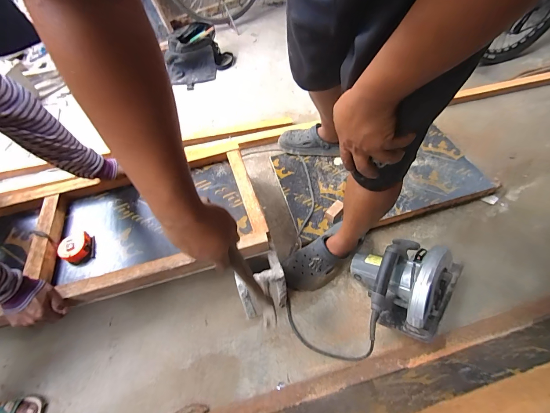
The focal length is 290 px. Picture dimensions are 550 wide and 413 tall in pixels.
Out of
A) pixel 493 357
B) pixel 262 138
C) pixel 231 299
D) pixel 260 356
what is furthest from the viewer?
pixel 262 138

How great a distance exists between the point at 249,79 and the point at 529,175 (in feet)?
4.364

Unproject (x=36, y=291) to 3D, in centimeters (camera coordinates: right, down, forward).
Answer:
(-51.2, 18.1, 62.2)

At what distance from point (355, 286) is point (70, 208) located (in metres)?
0.883

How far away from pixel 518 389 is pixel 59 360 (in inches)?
40.49

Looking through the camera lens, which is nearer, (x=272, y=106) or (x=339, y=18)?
(x=339, y=18)

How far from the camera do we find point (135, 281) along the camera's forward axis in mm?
673

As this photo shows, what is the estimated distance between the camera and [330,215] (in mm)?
956

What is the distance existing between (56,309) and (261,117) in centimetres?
113.7

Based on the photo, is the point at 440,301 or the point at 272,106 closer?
the point at 440,301

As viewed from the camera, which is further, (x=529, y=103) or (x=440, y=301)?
(x=529, y=103)

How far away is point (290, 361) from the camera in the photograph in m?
0.761

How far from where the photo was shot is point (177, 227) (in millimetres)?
355

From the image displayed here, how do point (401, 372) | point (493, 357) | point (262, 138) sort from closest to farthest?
point (493, 357), point (401, 372), point (262, 138)

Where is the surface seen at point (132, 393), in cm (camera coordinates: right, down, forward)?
(-36.5, 48.0, 74.4)

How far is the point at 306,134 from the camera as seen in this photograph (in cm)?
110.2

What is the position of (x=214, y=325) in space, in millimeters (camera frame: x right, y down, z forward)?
(-173, 339, 825)

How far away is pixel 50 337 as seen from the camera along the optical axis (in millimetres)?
850

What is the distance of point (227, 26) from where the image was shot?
1917 millimetres

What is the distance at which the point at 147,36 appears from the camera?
27.6 centimetres

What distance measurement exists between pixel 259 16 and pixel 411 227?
6.227ft

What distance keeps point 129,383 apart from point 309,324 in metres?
0.498

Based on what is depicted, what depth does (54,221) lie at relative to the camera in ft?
2.662
